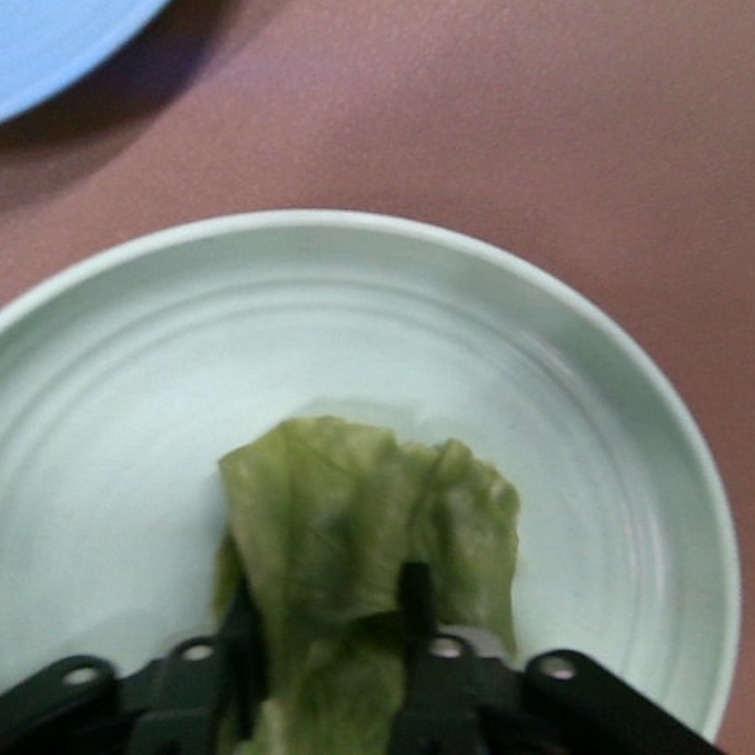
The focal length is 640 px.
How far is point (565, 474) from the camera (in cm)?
15.4
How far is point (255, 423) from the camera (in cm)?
14.9
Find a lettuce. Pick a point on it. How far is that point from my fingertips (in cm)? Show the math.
Where the fingertips would meet: pixel (338, 593), depth ≈ 16.4 cm
Lettuce: pixel (337, 503), depth ≈ 14.3 cm
Forward = object depth - fingertip depth = 14.3 - 16.4 = -2.1 cm
Right of the fingertips ≈ 0.1 cm
Down from the fingertips ≈ -2.8 cm
Total distance = sqrt(forward^2 + right^2 + down^2) = sqrt((-2.1)^2 + 0.1^2 + (-2.8)^2) = 3.5 cm
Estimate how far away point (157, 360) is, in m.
0.142
